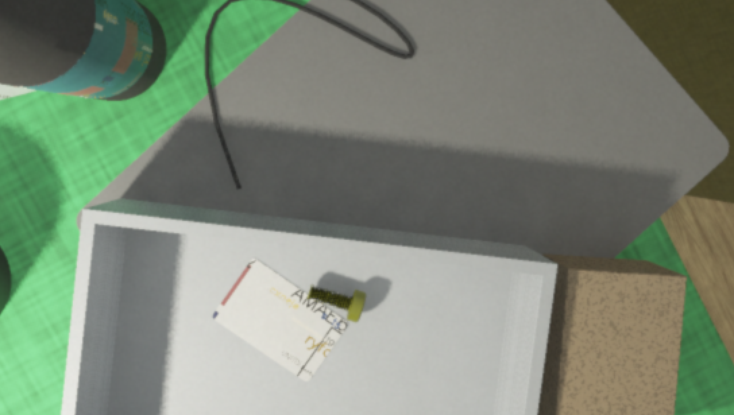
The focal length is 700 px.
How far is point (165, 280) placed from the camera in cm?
51.4

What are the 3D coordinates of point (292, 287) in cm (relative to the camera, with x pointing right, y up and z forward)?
(-5.5, -5.8, 51.7)

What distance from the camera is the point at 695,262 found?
1.264 meters

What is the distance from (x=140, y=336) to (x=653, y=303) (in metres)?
0.358

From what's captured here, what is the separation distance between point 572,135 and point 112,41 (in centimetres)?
32.5

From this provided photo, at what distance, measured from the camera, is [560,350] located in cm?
47.4

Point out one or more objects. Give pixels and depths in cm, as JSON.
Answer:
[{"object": "box", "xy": [611, 359], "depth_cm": 47.4}, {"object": "bolt", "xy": [340, 301], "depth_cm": 50.4}]

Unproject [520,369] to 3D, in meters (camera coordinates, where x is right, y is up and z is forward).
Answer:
(0.102, -0.108, 0.479)

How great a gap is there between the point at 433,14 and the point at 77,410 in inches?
14.20

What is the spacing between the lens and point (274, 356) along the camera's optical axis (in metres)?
0.522

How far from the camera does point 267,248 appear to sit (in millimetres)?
514

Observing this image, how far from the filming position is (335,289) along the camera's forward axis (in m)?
0.520

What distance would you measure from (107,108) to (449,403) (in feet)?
1.090

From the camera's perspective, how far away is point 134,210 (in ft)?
1.491

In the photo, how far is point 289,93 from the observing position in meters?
0.507
